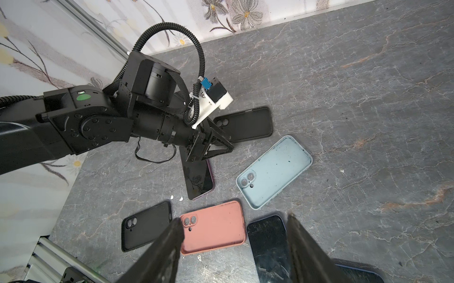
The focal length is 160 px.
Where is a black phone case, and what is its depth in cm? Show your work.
Location: (249, 124)
Endpoints: (240, 111), (247, 140)
Span in the image = √((247 − 240)² + (140 − 111)²) = 30 px
True span ≈ 7.7 cm
Distance = focal length × true span ÷ span in the image = 160 × 7.7 ÷ 30 = 41.1 cm
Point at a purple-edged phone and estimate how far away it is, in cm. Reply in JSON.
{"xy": [199, 180], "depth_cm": 38.2}
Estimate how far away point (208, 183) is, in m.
0.370
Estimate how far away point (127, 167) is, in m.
0.504
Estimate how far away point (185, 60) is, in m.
0.590
